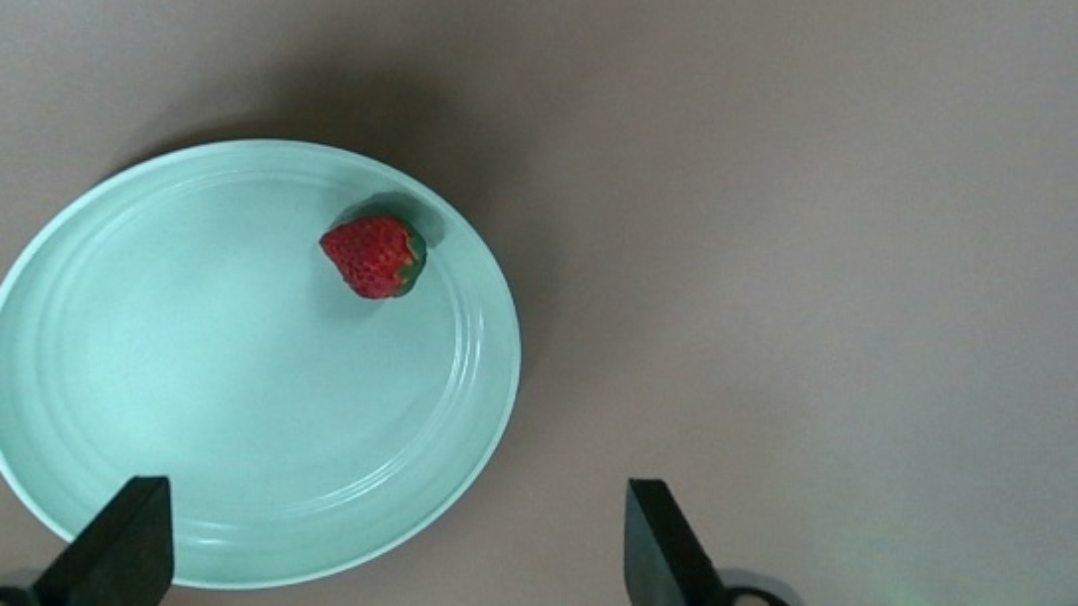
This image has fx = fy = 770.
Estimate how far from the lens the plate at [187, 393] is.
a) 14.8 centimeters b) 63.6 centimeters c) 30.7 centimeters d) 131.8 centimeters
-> c
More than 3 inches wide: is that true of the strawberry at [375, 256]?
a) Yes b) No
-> b
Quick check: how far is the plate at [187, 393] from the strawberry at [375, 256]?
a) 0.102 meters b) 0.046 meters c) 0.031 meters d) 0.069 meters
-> a
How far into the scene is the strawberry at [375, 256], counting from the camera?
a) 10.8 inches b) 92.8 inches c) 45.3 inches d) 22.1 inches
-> a
